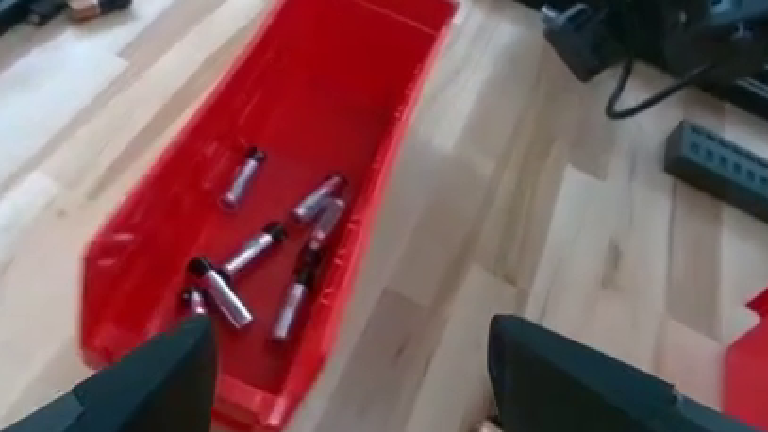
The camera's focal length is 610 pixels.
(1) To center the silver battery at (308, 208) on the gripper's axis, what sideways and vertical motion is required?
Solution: left 1.0 cm, then down 5.7 cm
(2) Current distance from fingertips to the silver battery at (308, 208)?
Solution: 27.6 cm
